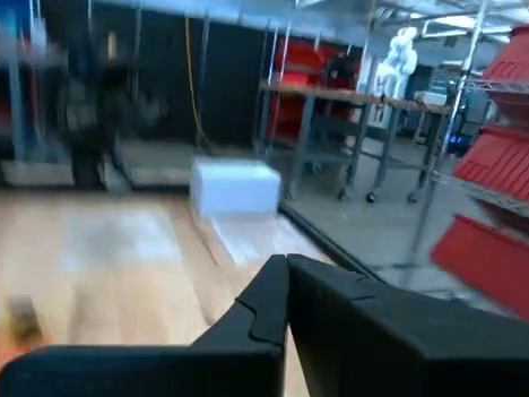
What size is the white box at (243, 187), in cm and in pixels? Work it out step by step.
Physical span: about 17.2 cm
Endpoints: (190, 187), (279, 187)
Apparent span = 279 - 190 = 89 px
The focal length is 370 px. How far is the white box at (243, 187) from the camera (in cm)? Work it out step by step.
Distance from the camera = focal length * physical span / apparent span = 370 * 17.2 / 89 = 71.5 cm
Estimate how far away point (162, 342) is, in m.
0.348
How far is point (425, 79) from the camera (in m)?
3.806
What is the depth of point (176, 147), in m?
3.952
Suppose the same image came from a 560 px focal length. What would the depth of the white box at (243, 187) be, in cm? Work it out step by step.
Distance from the camera = focal length * physical span / apparent span = 560 * 17.2 / 89 = 108.2 cm
